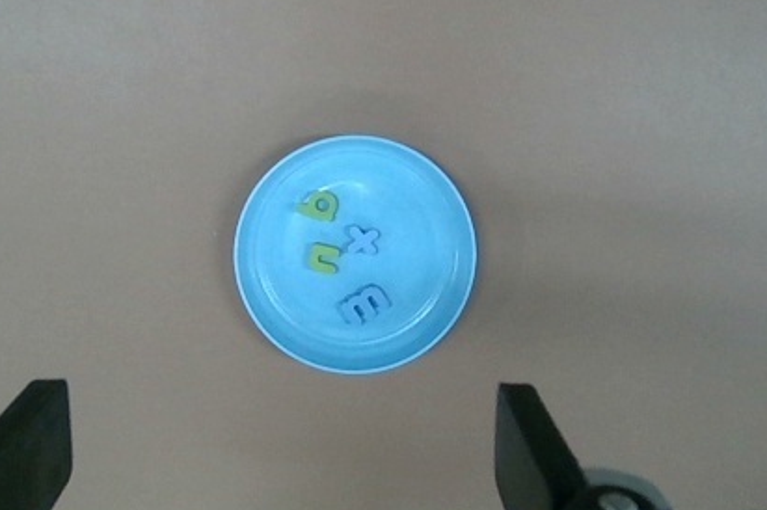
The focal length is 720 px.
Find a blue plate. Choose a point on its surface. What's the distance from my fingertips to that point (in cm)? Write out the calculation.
Where the fingertips would meet: at (282, 424), depth ≈ 16.4 cm
Blue plate: at (356, 235), depth ≈ 61.7 cm
Forward = object depth - fingertip depth = 61.7 - 16.4 = 45.3 cm
Right of the fingertips ≈ 3.5 cm
Down from the fingertips ≈ 0.9 cm
Straight-line distance = √(forward² + right² + down²) = √(45.3² + 3.5² + 0.9²) = 45.4 cm
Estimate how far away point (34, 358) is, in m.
0.625
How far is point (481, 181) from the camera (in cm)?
62.1
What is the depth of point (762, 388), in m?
0.638
